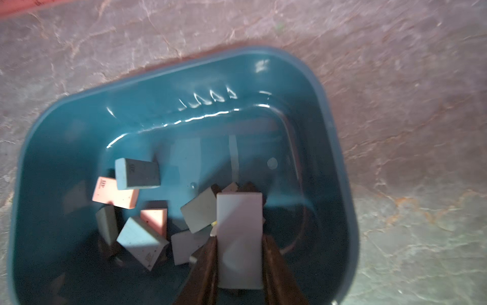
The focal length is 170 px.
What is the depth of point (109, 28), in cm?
23.8
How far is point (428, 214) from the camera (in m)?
0.142
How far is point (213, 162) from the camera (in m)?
0.178
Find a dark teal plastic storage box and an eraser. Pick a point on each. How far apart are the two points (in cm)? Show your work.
Dark teal plastic storage box: at (229, 117), depth ≈ 18.0 cm
Eraser: at (137, 175), depth ≈ 15.7 cm
Gap in the image plane ≈ 9.8 cm
Depth gap = 18.0 − 15.7 = 2.3 cm
Distance = √(gap in the image plane² + depth gap²) = √(9.8² + 2.3²) = 10.1 cm
